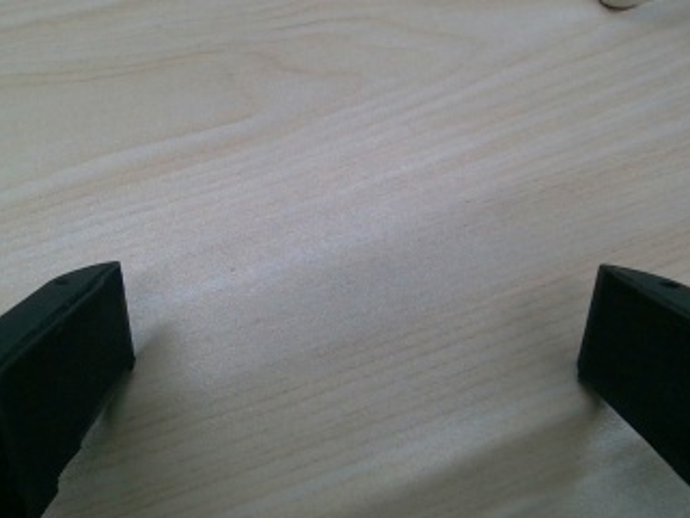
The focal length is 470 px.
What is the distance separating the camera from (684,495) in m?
0.09

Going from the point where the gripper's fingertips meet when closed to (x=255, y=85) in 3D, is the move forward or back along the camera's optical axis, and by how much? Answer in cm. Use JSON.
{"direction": "forward", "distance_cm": 1.9}

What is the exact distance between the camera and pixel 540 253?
114 millimetres

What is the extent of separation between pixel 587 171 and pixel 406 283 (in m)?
0.06

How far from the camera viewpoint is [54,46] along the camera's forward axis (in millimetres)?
136

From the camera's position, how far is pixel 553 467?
93mm

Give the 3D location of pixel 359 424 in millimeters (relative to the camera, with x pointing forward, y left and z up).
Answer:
(94, -3, -33)

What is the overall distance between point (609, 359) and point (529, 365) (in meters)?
0.02

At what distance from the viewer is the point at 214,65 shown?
13.5 centimetres

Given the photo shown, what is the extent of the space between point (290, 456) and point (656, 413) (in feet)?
0.20

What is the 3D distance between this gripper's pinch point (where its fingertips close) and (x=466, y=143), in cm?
5.1

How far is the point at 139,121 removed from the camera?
0.12 meters

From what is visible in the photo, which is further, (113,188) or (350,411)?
(113,188)

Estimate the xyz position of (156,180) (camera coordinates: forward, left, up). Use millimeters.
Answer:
(117, 49, 20)

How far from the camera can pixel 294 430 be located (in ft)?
0.30

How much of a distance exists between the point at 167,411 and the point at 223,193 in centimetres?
5.3

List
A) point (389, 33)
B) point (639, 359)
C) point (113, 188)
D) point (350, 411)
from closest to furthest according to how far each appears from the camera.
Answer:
point (639, 359) → point (350, 411) → point (113, 188) → point (389, 33)

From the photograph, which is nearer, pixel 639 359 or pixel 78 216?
pixel 639 359

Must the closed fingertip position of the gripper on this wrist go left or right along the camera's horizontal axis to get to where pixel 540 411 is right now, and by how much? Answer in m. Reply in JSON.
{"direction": "right", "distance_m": 0.038}

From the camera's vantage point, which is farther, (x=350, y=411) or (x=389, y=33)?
(x=389, y=33)

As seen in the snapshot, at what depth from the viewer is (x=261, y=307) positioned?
0.341ft

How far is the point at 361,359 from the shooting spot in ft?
0.33

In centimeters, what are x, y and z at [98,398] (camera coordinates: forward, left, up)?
(7.5, 4.1, -2.3)

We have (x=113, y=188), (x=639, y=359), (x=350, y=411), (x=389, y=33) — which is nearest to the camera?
(x=639, y=359)

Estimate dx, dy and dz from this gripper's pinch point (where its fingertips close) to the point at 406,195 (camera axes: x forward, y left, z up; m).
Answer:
(0.005, -0.014, 0.023)

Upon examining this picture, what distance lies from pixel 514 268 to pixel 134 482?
93 millimetres
